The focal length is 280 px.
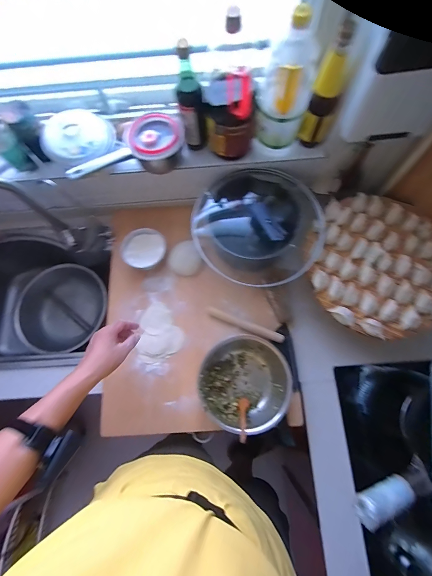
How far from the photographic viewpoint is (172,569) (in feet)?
0.869

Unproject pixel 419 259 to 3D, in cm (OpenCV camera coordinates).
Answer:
(52.4, -7.2, 72.6)

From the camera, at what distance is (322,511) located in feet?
2.171

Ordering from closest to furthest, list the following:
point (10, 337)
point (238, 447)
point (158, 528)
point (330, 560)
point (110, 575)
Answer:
point (110, 575), point (158, 528), point (330, 560), point (10, 337), point (238, 447)

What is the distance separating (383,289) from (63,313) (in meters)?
1.034

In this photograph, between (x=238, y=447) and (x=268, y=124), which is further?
(x=238, y=447)

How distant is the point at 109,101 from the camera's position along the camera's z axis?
2.466ft

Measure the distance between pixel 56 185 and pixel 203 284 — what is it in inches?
18.76

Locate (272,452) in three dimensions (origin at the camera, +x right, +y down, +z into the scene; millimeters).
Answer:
(273, 800, 1373)

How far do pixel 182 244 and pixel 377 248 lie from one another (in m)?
0.517

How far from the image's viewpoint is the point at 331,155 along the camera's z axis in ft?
2.443

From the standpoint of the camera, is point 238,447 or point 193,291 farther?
point 238,447

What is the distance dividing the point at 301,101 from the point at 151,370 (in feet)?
2.432

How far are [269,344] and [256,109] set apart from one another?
0.561 metres

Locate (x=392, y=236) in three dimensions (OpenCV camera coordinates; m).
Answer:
(0.455, -0.132, 0.725)

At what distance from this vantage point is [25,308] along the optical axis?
101.2 cm

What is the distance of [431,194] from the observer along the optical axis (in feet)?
2.388

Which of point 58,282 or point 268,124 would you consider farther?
point 58,282

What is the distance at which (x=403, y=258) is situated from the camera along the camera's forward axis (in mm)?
724

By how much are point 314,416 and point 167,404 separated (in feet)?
1.270

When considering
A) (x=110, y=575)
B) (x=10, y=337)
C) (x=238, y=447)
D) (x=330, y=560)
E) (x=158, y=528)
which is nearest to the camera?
(x=110, y=575)

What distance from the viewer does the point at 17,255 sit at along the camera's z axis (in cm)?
101.3

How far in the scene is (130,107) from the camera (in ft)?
2.575
